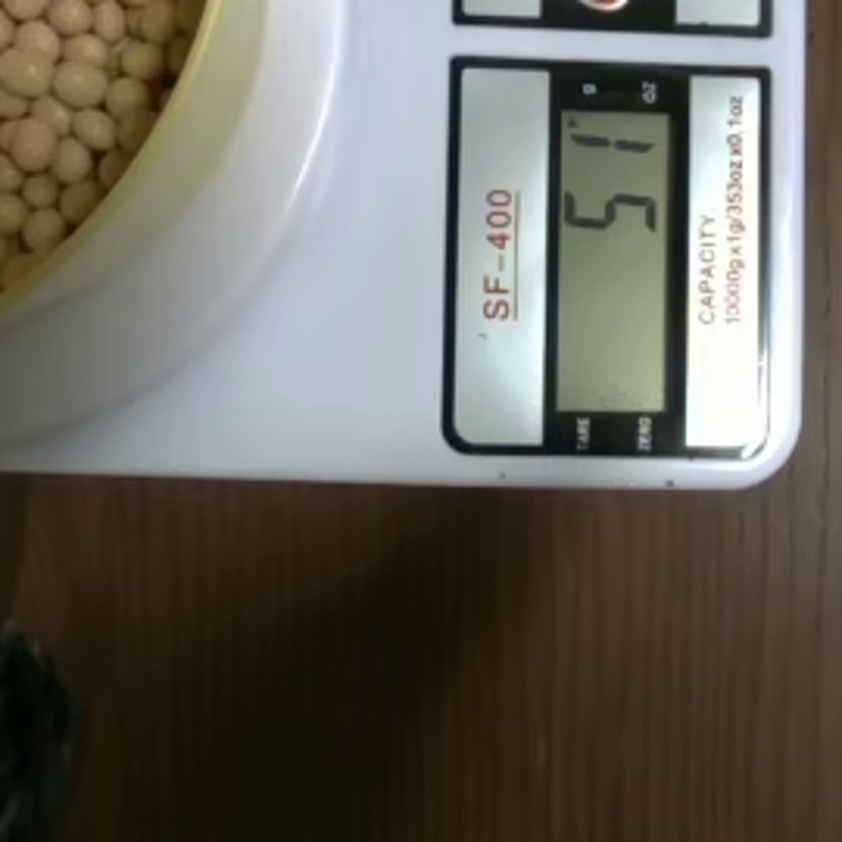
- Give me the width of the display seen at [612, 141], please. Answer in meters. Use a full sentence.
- A gripper closing on the display seen at [612, 141] needs an opening of about 0.018 metres.
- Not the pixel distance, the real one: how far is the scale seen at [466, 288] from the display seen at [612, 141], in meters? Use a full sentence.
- Measured point to point, the scale seen at [466, 288] and the display seen at [612, 141] are 0.036 metres apart.
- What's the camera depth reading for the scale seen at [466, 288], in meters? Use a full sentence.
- The camera depth at the scale seen at [466, 288] is 0.174 metres.
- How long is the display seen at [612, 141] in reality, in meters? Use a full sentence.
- The longest visible dimension of the display seen at [612, 141] is 0.052 metres.
